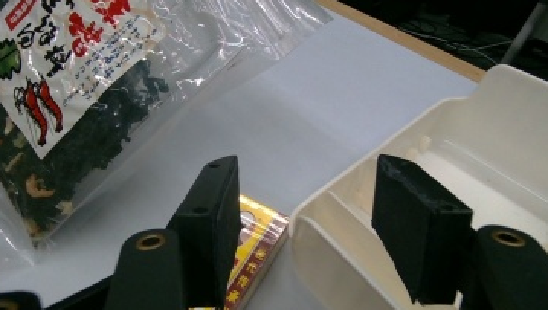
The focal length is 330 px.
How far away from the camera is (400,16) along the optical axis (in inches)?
73.49

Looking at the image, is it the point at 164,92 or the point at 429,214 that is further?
the point at 164,92

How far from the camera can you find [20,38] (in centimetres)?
25.4

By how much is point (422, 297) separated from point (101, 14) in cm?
25.9

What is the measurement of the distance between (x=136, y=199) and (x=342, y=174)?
168 mm

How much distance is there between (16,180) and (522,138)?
1.354 ft

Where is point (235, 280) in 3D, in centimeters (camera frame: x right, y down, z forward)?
(-2.4, 7.9, 20.9)

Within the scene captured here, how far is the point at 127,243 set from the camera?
66mm

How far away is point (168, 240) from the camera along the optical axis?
0.067m

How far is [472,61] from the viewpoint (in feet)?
5.582

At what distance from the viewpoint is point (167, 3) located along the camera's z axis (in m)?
0.227

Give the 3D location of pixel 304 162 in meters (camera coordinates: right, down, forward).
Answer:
(0.028, 0.007, 0.309)

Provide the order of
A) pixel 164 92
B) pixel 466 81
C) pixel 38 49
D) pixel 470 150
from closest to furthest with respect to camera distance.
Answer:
pixel 164 92
pixel 38 49
pixel 470 150
pixel 466 81

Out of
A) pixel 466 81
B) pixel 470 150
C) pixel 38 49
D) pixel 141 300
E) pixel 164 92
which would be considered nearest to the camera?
pixel 141 300

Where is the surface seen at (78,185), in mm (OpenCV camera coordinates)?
(-136, 21, 231)

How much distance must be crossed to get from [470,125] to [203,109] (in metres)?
0.263

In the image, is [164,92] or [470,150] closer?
[164,92]

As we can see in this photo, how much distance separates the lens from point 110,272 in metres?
0.233

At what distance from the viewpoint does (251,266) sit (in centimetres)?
21.5

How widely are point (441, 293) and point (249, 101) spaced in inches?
12.19

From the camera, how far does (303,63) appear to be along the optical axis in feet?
1.375

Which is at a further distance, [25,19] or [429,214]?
[25,19]

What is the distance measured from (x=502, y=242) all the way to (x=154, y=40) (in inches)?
8.86
